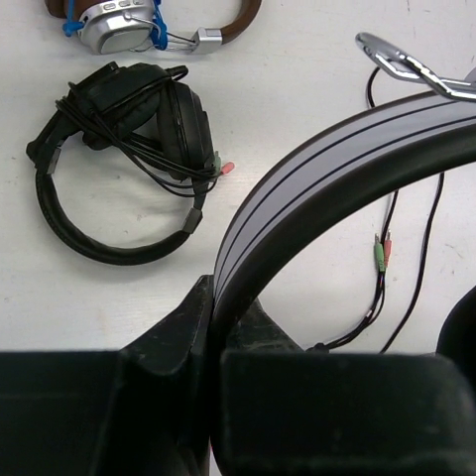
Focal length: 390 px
[request] Ignoring the half of the frame that the black headphones at <115, 99> is missing from, which half remains to look at, right or left?
[reply] left
[request] For the longest reach from an image edge to the black headphones at <115, 99>, should the arm enter from the left or right edge?
[reply] right
